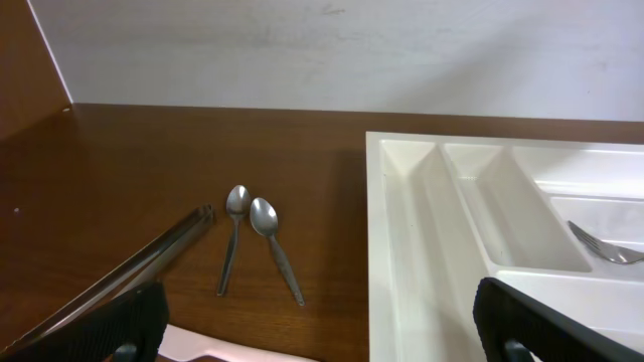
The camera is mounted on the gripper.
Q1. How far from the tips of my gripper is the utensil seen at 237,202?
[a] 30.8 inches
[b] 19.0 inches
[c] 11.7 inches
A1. c

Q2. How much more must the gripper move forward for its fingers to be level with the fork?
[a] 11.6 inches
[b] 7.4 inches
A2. b

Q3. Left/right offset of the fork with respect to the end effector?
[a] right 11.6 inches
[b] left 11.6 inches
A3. a

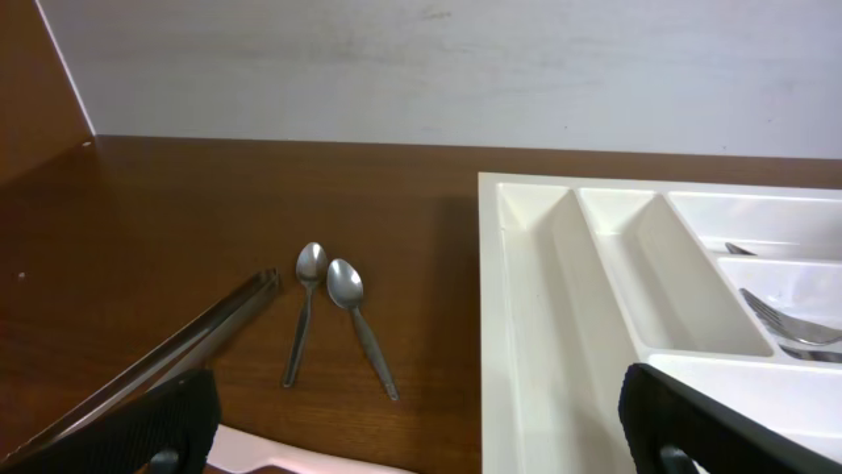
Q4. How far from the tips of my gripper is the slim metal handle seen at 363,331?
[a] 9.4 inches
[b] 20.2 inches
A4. a

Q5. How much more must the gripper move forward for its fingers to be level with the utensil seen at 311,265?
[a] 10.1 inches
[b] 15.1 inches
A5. a

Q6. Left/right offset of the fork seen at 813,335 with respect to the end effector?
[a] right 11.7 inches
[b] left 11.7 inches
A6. a

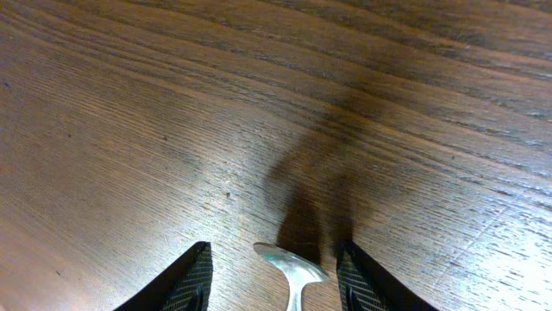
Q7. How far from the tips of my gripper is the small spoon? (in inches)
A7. 0.8 inches

